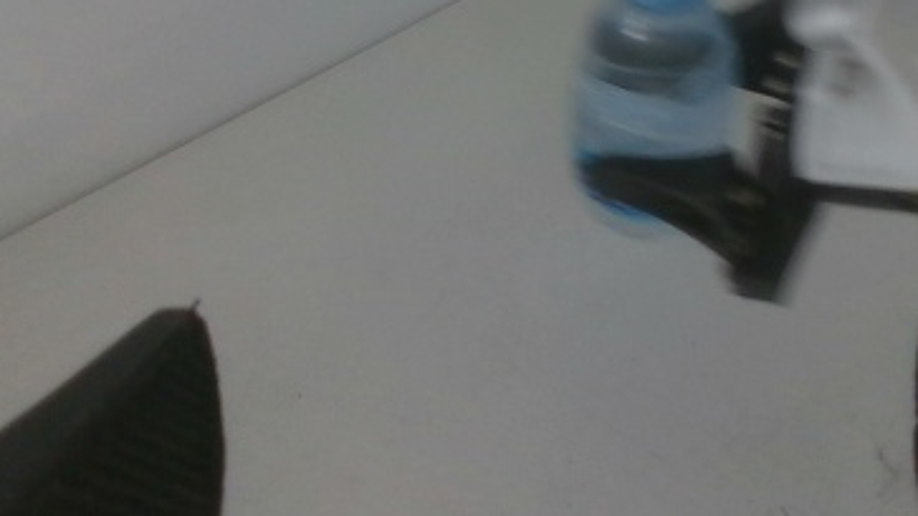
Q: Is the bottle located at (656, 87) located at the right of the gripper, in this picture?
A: Yep.
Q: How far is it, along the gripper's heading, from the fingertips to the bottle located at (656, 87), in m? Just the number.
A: 0.285
